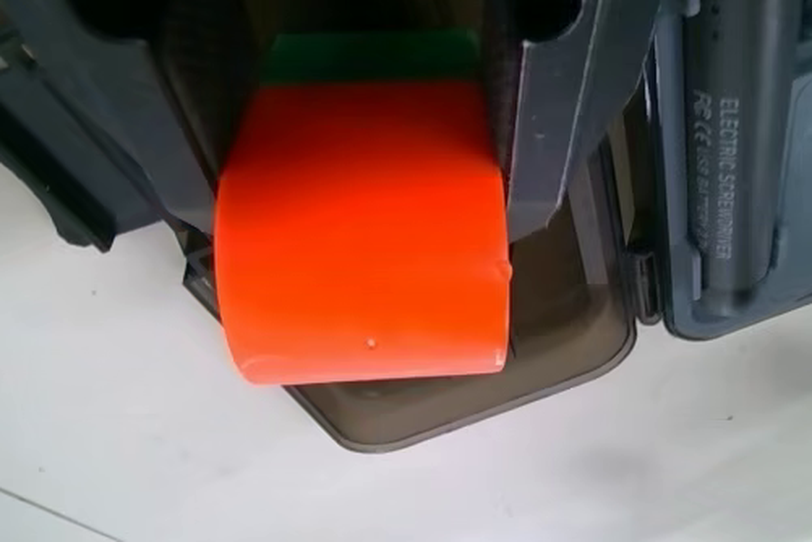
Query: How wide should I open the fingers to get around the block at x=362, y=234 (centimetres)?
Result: Approx. 3.1 centimetres.
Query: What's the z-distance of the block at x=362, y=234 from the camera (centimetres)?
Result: Approx. 6.7 centimetres.
